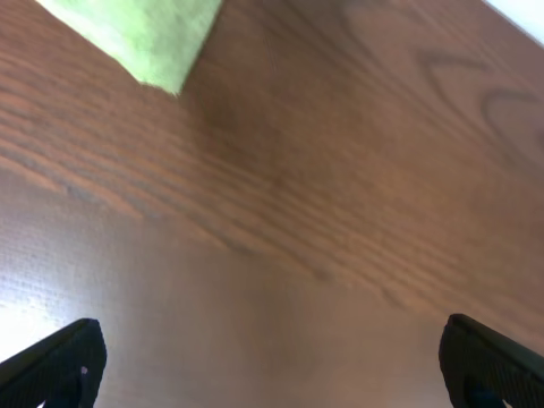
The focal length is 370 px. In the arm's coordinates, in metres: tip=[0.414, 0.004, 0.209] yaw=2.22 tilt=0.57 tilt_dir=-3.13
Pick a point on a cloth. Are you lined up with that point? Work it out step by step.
Cloth: at (147, 32)
Going straight down, the gripper lands at: (167, 243)
Error right in the image ≈ -0.017 m
Error up in the image ≈ 0.169 m
Image right, in the arm's axes = (cos(yaw), sin(yaw)) = (cos(2.22), sin(2.22)) = (-0.605, 0.797)
Image up, in the arm's axes = (-sin(yaw), cos(yaw)) = (-0.797, -0.605)
Move = error right * image right + error up * image up = -0.017 * (-0.605, 0.797) + 0.169 * (-0.797, -0.605) = (-0.124, -0.116) m
New position = tip + move = (0.414, 0.004) + (-0.124, -0.116) = (0.290, -0.112) m
Length of the move = sqrt((-0.124)^2 + (-0.116)^2) = 0.170 m
Lined up (within 0.02 m)? 0.170 >= 0.02, so no
